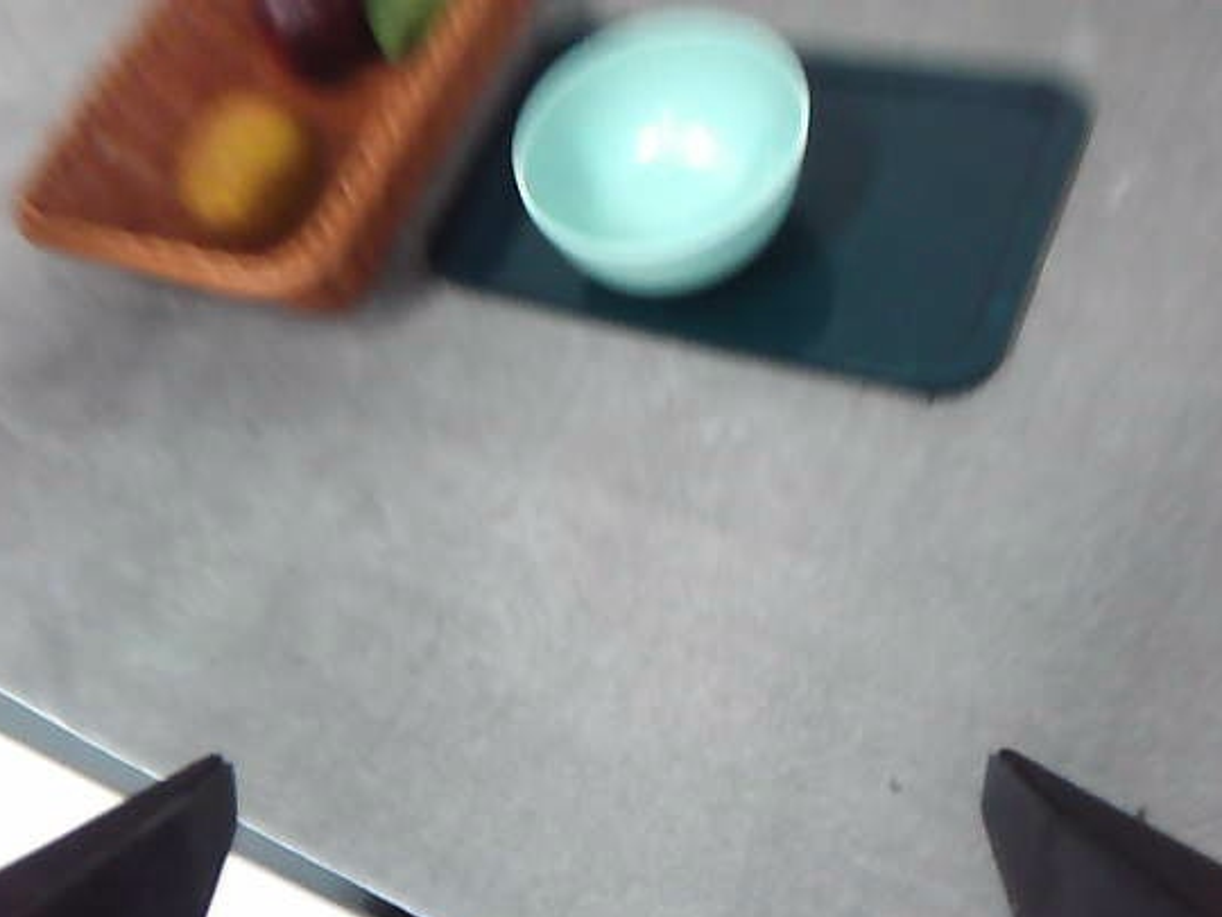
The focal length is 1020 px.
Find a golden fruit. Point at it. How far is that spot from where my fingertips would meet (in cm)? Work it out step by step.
Where the fingertips would meet: pixel (617, 786), depth ≈ 12.3 cm
Golden fruit: pixel (241, 159), depth ≈ 46.4 cm
Ahead = object depth - fingertip depth = 46.4 - 12.3 = 34.1 cm
Right of the fingertips ≈ -16.7 cm
Down from the fingertips ≈ -20.2 cm
Distance = sqrt(ahead^2 + right^2 + down^2) = sqrt(34.1^2 + (-16.7)^2 + (-20.2)^2) = 43.0 cm
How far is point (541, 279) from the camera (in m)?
0.463
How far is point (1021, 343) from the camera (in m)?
0.393
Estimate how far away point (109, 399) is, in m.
0.502
